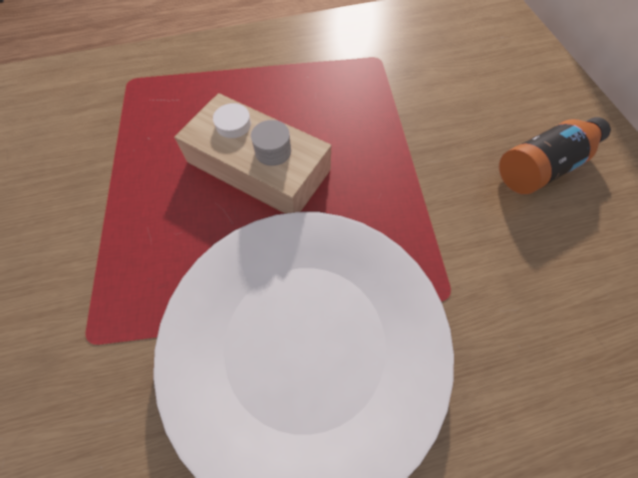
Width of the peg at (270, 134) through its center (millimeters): 39
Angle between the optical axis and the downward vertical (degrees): 26
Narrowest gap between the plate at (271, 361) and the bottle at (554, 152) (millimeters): 160
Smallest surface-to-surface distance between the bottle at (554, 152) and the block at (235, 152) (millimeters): 191
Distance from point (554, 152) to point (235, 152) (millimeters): 333
